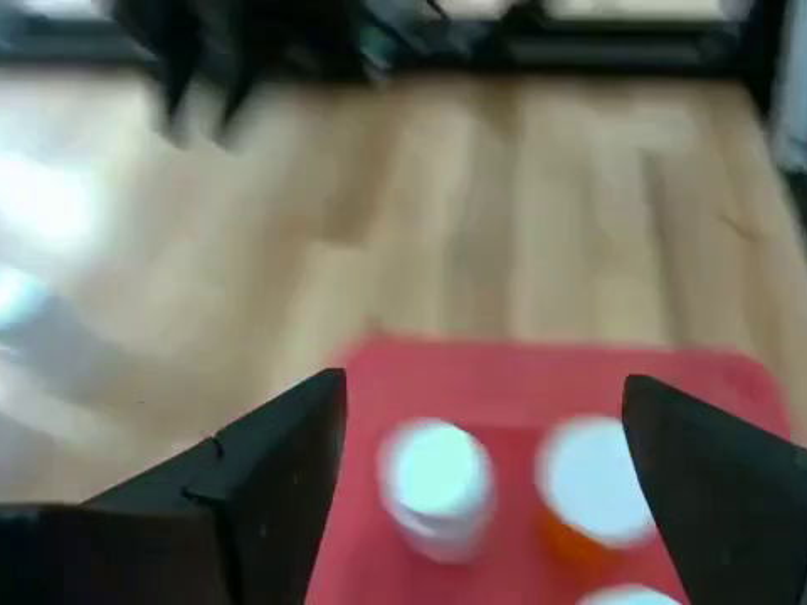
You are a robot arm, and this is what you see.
**Tell me: which way should the gripper move sideways to line up with the white bottle near <434, 469>, left or right?**
left

**In this wrist photo, which way must the white cap near <587, 479> be shifted sideways to sit at the horizontal centre?**
left

**In this image, which way should the gripper move vertically to get farther from the white bottle near <434, 469>? Answer up or down.**
up

